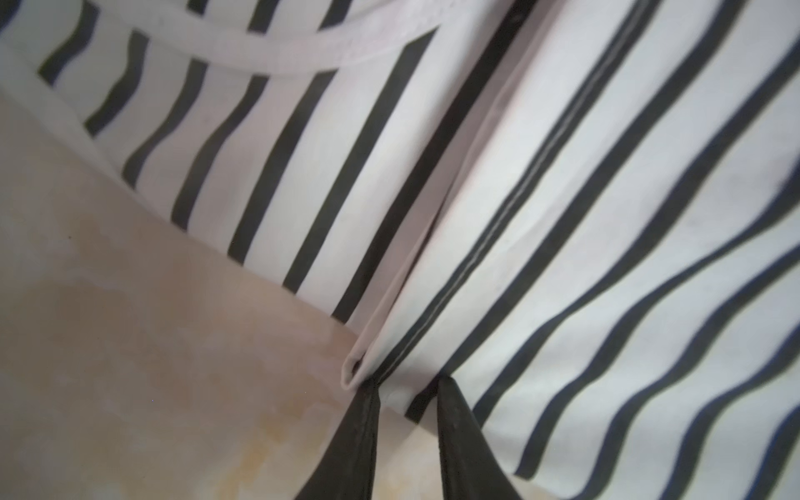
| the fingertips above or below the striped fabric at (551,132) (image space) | Below |
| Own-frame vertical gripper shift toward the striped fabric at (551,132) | Up |
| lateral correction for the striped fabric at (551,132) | Right |
